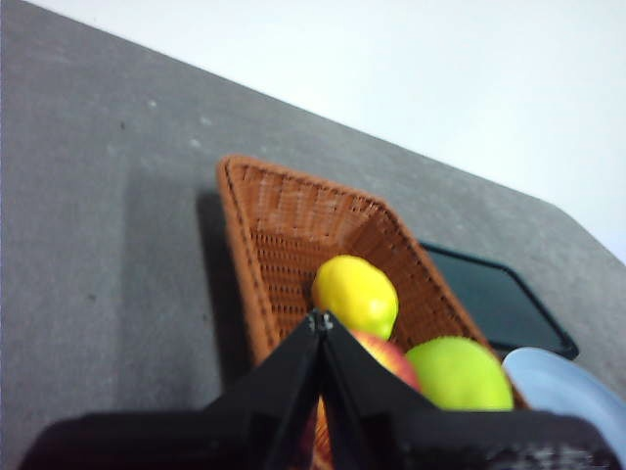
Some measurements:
Which would be the incorrect pick if the instruction was 'take the one on the left in this view', the green apple at (459, 375) or the lemon at (357, 295)?
The green apple
Would choosing the green apple at (459, 375) be an error if the request was for whichever of the green apple at (459, 375) and the lemon at (357, 295) is further left in the image?
Yes
